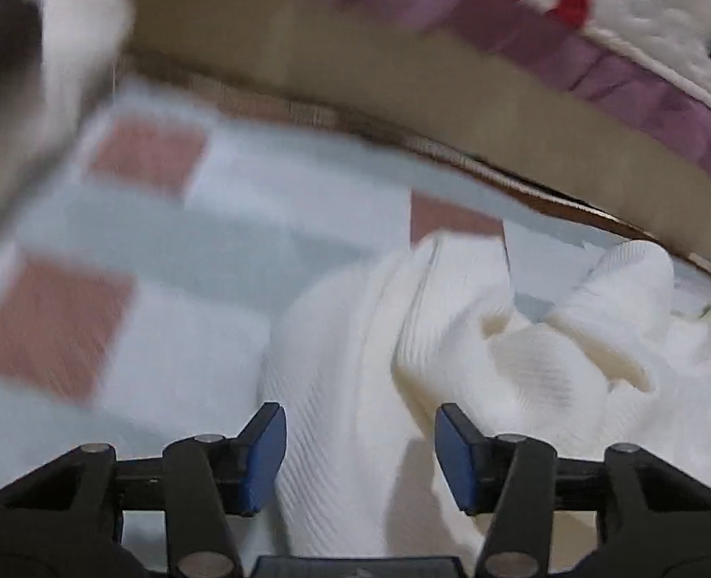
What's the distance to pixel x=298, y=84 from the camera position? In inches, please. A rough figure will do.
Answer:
14
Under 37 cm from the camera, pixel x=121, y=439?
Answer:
yes
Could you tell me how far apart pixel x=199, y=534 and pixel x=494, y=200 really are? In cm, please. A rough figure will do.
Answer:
39
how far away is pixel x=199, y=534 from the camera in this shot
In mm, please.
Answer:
66
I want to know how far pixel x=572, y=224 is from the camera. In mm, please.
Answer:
419
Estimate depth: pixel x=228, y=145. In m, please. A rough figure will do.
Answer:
0.38
